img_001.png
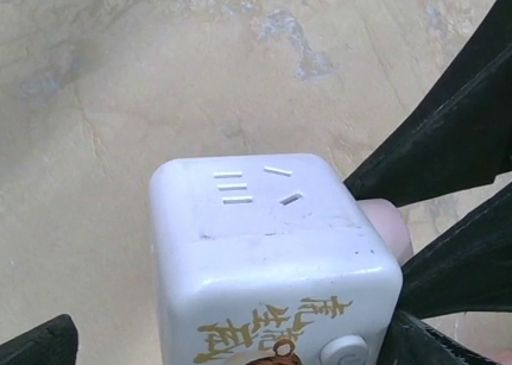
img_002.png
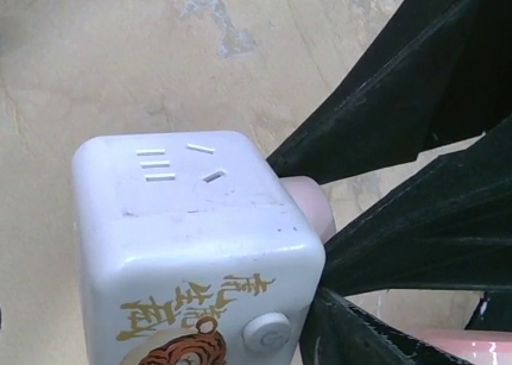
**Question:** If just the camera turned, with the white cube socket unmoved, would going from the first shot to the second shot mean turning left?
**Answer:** No.

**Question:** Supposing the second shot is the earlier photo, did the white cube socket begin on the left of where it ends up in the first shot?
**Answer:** Yes.

